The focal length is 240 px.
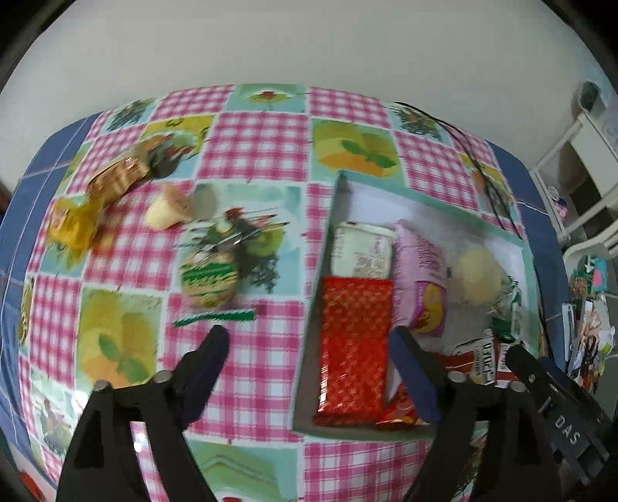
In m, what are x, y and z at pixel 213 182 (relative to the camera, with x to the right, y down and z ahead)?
(-0.100, -0.087, 0.226)

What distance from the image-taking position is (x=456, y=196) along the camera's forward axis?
0.861ft

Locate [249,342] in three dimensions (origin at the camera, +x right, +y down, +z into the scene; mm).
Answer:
(-47, 62, 180)

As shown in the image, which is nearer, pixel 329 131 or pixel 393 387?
pixel 393 387

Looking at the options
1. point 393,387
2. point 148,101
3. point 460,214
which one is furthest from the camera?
point 148,101

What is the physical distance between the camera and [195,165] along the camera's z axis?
230 mm

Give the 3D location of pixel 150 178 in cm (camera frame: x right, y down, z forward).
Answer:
(-18.4, -10.1, 22.0)

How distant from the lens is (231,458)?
0.459 ft

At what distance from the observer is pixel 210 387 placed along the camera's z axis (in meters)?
0.08

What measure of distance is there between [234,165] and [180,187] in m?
0.06

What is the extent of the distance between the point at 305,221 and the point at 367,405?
17.2 centimetres

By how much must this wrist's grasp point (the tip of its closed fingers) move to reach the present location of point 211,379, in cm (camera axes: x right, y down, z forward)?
(-3.9, 1.1, -4.8)

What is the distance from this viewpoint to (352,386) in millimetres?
161

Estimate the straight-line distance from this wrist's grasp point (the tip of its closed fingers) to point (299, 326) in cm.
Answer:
6.2

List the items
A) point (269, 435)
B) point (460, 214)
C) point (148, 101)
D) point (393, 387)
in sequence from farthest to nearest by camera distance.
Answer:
point (148, 101) → point (460, 214) → point (393, 387) → point (269, 435)

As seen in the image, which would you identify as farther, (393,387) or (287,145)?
(287,145)

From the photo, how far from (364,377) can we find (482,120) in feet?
1.71

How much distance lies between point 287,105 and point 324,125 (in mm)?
66

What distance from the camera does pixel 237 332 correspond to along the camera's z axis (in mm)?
182

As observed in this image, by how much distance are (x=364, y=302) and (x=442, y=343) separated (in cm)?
9.8

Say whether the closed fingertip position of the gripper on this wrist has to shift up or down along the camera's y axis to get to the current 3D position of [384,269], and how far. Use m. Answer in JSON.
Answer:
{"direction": "up", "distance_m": 0.031}

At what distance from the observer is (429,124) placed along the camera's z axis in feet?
1.03

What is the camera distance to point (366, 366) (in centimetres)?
16.6

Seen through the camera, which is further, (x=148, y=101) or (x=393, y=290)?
(x=148, y=101)

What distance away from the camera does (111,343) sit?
0.16m

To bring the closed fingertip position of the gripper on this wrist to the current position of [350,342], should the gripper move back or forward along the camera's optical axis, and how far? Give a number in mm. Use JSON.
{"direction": "forward", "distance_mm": 40}

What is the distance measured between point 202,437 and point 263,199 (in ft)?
0.75
